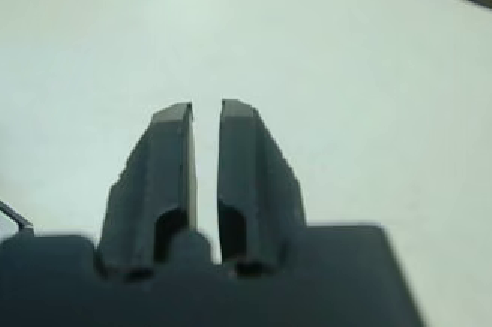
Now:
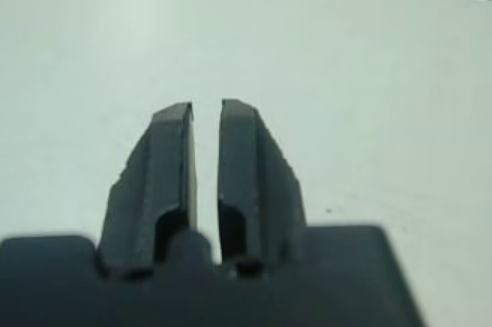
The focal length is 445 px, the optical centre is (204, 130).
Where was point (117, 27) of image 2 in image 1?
out of view
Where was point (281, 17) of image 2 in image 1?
[338, 15]
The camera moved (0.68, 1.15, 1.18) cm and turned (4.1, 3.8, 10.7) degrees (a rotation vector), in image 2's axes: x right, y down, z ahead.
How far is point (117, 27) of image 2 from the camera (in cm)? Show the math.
Same point in image 1: out of view, so can't triangulate
Depth: about 42.6 cm
